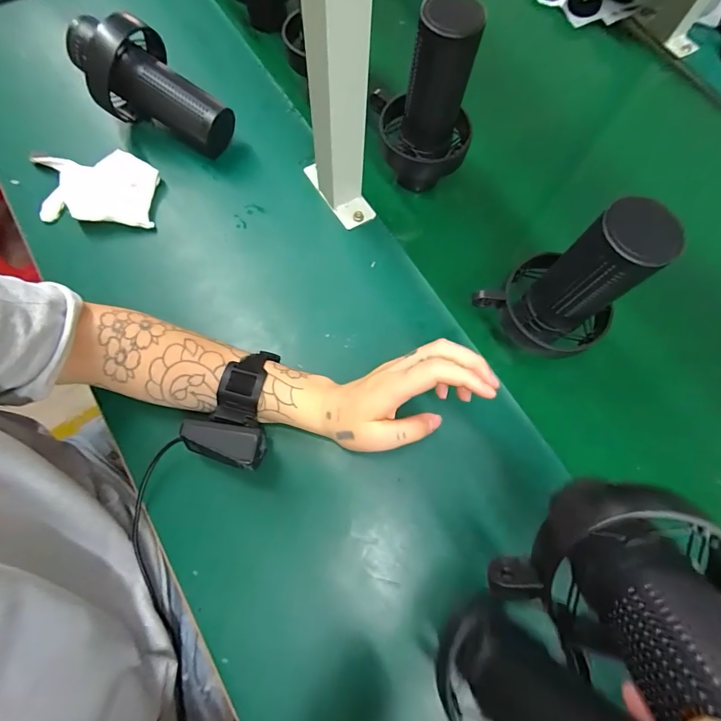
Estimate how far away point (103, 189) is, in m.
0.417
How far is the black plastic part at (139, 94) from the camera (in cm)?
43.7
